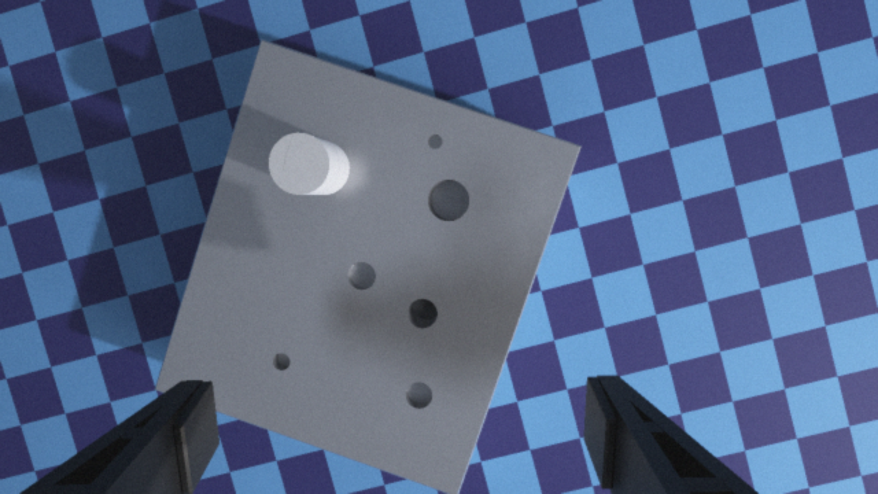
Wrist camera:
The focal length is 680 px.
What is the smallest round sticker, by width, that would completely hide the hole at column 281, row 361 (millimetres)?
5mm
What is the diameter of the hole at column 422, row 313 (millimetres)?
9mm
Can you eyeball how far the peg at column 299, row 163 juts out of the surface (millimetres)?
27mm
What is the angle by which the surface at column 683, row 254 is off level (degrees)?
0°
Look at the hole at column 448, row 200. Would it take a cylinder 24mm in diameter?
No
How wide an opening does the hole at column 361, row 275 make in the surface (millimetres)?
8mm
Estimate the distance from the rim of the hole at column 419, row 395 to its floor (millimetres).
5mm
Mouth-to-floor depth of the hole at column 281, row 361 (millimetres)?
5mm
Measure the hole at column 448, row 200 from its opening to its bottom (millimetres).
14mm
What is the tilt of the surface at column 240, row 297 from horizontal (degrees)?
0°
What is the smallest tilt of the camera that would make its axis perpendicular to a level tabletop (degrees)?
6°
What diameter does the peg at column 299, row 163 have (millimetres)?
16mm
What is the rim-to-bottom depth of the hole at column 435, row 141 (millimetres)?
3mm
